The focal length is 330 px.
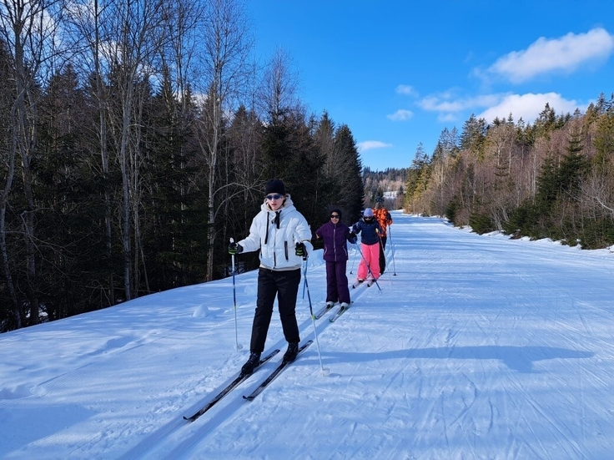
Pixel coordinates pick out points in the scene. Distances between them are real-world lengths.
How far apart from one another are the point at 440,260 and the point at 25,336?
1212 centimetres

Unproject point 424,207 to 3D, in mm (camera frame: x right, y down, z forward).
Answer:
(27457, -5276, 78438)

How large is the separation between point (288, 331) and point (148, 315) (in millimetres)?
3002

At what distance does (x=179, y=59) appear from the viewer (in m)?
14.8

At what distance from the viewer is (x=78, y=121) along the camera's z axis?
11.9 meters

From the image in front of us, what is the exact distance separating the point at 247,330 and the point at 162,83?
503 inches

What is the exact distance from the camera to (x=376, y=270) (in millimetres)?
8156

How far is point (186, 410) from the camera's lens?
9.11ft

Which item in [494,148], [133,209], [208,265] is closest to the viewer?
[133,209]

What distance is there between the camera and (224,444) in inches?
94.0

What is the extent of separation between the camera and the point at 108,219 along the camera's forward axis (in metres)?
10.4

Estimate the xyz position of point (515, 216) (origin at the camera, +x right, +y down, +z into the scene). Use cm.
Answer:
(1856, -119, 2973)

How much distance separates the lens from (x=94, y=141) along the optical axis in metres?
11.6

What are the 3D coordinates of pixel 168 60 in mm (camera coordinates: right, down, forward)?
(-5694, -6942, 13727)

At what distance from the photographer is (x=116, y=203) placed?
10555 mm

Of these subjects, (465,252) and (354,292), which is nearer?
(354,292)

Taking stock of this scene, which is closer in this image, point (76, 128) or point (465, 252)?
point (76, 128)

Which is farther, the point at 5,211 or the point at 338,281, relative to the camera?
the point at 5,211

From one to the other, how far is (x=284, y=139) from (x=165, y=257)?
8612mm

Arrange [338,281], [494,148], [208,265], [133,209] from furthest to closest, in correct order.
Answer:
1. [494,148]
2. [208,265]
3. [133,209]
4. [338,281]

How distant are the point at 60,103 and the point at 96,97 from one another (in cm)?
118

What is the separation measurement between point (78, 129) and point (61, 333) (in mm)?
10462

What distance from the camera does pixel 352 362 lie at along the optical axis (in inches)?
147
